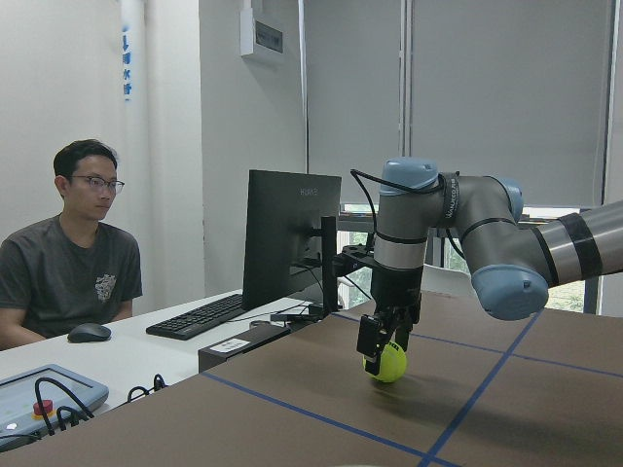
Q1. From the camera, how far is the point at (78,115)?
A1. around 85.7 inches

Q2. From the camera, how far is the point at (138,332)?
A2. around 49.6 inches

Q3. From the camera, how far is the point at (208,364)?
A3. around 36.7 inches

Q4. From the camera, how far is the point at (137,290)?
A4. around 66.6 inches

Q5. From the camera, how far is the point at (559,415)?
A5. around 24.3 inches

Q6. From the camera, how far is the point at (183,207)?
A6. around 90.6 inches

